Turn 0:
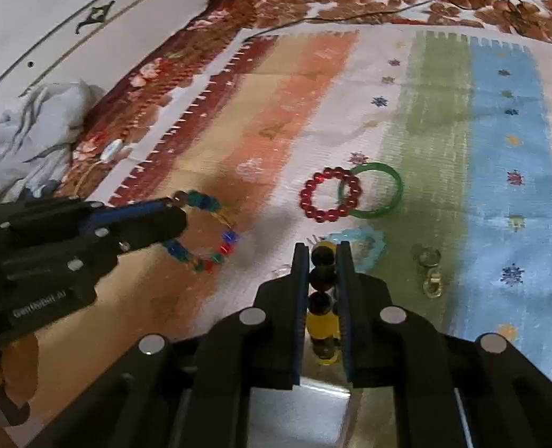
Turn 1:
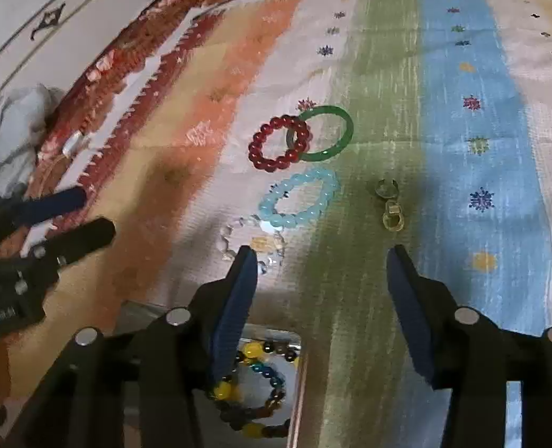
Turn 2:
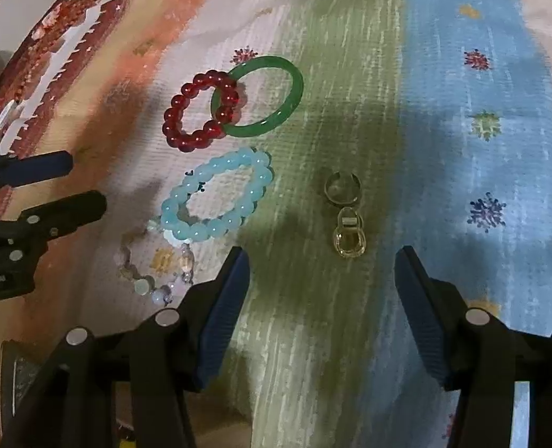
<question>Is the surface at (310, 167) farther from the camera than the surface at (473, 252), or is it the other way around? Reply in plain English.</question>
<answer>The surface at (310, 167) sits farther back.</answer>
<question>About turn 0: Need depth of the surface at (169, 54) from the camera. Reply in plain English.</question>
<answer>The depth is 73.6cm.</answer>
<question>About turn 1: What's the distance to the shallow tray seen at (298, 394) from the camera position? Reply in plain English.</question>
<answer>About 16.5cm.</answer>
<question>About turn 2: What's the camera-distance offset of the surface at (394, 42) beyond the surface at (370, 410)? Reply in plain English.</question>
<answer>About 6.9cm further away.</answer>
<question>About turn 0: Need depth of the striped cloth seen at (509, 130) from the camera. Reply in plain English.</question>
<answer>It's about 32.3cm away.</answer>
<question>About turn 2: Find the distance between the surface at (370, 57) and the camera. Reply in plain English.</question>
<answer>Close to 21.2cm.</answer>
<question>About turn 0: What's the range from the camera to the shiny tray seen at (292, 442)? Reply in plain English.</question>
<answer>The camera is 22.8cm from the shiny tray seen at (292, 442).</answer>
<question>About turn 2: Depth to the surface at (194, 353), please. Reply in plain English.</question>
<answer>Estimated at 7.6cm.</answer>
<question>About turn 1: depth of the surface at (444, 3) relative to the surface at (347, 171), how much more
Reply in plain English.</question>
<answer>Approximately 8.3cm.</answer>
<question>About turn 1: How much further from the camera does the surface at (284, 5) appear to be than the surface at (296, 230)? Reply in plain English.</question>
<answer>23.3cm.</answer>
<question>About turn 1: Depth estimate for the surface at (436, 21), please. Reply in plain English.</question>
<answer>Its depth is about 36.5cm.</answer>
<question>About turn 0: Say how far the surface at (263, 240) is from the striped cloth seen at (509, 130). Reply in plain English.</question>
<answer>Looks like 33.8cm.</answer>
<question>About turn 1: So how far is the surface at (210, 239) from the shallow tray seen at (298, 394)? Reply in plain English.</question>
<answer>~18.2cm</answer>
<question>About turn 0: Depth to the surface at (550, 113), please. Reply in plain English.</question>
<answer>Estimated at 31.1cm.</answer>
